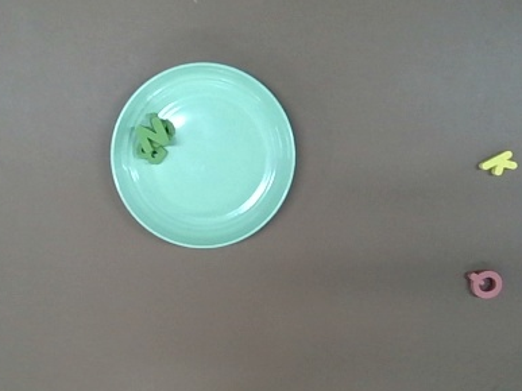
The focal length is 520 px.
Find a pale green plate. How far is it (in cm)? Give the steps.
Pixel: (220, 182)
Endpoints: (111, 155), (294, 155)
Apparent size = 294 - 111 = 183 px
Physical size ~ 19.9 cm
Distance from the camera = focal length * physical size / apparent size = 520 * 19.9 / 183 = 56.5 cm
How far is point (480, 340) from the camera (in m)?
0.612
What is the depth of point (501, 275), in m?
0.596
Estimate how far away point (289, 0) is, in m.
0.555
